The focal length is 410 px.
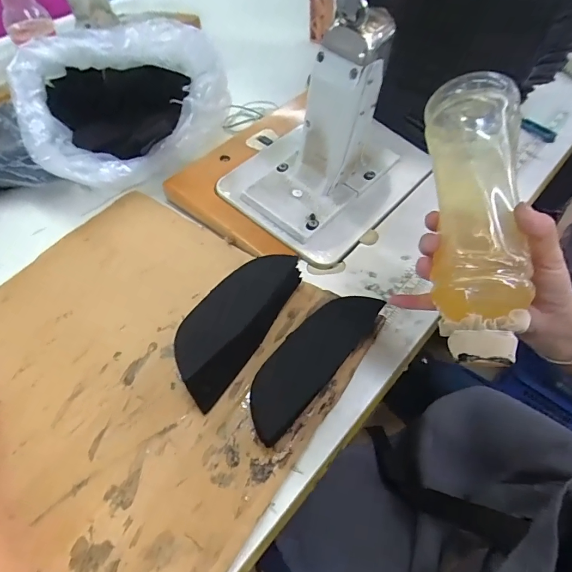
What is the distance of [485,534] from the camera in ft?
1.208

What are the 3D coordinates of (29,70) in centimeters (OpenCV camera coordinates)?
(-27.7, -23.3, 44.5)

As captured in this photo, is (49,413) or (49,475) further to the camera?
(49,413)

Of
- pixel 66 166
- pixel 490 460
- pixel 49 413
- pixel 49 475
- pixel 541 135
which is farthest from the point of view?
pixel 541 135

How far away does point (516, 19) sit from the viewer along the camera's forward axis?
0.579 meters

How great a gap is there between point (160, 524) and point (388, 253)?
33.2cm

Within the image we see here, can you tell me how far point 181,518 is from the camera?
0.295 m

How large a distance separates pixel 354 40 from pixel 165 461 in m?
0.389

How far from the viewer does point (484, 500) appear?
0.451m

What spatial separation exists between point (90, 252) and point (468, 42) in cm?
58.2

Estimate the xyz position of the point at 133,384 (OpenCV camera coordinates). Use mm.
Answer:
(-134, 86, 360)

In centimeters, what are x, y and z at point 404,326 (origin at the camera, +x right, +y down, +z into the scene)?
(11.4, 3.8, 39.6)

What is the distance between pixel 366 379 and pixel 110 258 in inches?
11.89

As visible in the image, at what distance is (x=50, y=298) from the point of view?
41.9 cm

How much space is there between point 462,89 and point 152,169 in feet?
1.175

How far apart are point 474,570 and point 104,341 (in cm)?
39.3

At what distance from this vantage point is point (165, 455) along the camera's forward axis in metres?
0.323

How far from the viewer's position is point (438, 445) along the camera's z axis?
53.8 centimetres

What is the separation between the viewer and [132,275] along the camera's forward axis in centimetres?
44.3

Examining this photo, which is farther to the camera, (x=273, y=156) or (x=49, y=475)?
(x=273, y=156)

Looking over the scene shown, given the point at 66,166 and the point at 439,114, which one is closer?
the point at 439,114

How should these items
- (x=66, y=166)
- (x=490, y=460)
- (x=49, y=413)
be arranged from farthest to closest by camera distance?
(x=490, y=460), (x=66, y=166), (x=49, y=413)

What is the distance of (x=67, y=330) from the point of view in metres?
0.397
